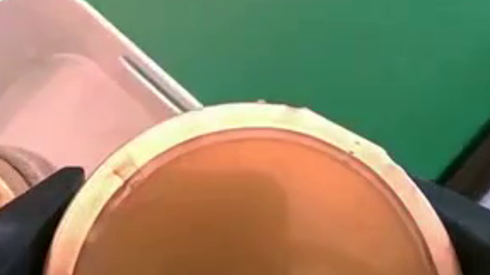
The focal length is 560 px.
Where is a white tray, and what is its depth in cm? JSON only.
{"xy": [41, 64], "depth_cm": 26.6}
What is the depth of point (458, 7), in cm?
30.1
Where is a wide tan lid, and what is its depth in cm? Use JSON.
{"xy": [250, 253], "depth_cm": 7.4}
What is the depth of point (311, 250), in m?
0.074
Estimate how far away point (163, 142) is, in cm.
7.5
